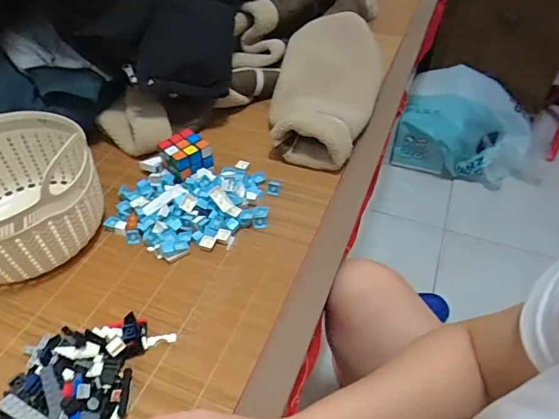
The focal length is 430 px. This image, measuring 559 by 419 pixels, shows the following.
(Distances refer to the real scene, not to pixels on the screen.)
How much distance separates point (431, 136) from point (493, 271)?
0.427m

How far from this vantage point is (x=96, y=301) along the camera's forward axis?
537mm

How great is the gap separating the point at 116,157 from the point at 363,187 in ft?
2.131

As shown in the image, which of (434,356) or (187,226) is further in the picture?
(187,226)

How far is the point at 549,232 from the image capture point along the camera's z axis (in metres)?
1.208

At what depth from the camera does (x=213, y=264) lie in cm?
57.0

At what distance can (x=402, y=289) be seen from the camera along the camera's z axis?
1.840 feet

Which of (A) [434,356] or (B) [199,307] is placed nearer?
(A) [434,356]

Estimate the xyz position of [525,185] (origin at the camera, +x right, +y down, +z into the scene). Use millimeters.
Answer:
(776, -75, 1350)

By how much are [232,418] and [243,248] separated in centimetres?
28.9

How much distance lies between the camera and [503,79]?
1465mm

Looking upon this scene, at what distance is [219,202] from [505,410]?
0.427 metres

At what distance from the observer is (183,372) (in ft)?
1.537

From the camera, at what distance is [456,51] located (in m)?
1.324

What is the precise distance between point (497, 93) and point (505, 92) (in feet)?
0.129

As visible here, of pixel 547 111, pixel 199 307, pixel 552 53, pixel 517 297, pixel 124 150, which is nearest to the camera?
pixel 199 307

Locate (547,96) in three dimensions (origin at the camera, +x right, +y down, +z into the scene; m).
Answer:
(0.971, -0.409, 1.551)

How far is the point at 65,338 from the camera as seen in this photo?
48.7 cm

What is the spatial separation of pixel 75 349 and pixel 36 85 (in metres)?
0.427

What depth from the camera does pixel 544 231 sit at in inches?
47.67

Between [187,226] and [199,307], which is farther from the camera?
[187,226]

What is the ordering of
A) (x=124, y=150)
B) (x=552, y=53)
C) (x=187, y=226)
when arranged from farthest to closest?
(x=552, y=53)
(x=124, y=150)
(x=187, y=226)

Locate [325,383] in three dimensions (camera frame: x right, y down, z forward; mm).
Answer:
(95, 362, 890)
